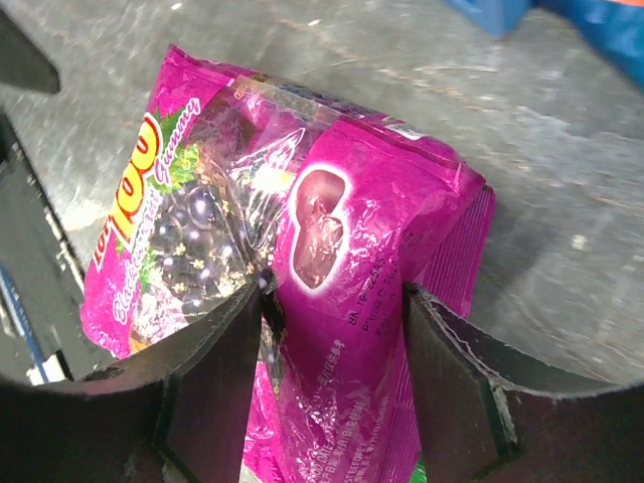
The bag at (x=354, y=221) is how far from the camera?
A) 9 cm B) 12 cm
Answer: B
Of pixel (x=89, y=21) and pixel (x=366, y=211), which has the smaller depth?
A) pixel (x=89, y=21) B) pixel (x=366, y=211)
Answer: B
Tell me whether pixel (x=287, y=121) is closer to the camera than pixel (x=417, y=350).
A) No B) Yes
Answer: A
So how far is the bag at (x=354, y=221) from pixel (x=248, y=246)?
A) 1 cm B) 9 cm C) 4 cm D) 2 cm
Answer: C
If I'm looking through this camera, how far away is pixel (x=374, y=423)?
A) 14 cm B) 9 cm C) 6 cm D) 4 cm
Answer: A
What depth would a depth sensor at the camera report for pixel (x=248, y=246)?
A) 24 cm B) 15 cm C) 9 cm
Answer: B
